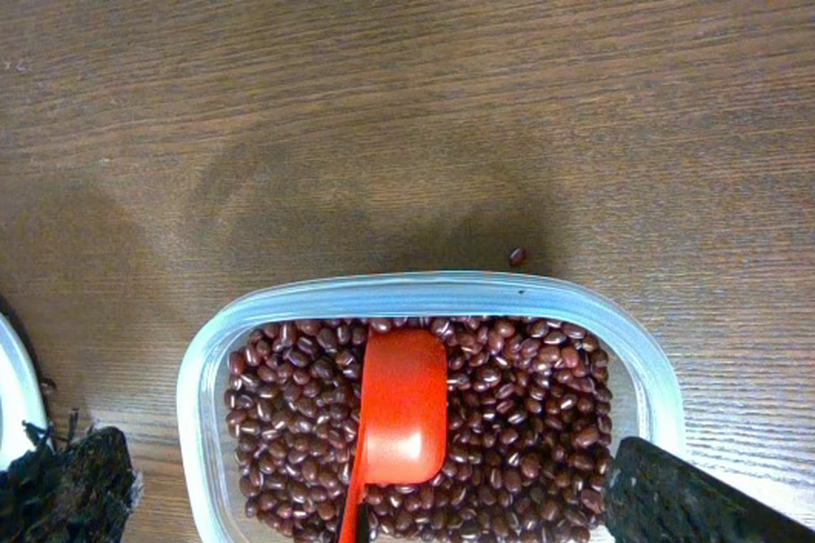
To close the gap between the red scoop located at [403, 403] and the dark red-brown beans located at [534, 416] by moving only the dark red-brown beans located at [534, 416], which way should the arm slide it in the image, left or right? left
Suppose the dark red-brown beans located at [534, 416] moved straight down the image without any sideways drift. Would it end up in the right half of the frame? yes
